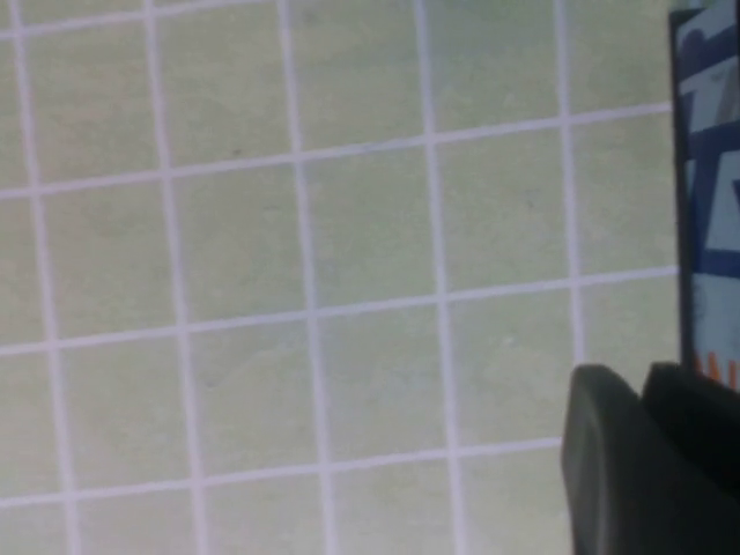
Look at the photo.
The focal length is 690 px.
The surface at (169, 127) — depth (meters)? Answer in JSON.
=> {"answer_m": 0.21}
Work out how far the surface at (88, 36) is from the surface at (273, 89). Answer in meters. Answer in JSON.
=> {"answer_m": 0.06}
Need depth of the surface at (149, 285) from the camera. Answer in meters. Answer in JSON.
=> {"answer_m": 0.21}
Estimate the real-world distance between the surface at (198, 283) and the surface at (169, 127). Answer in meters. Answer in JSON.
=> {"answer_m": 0.05}
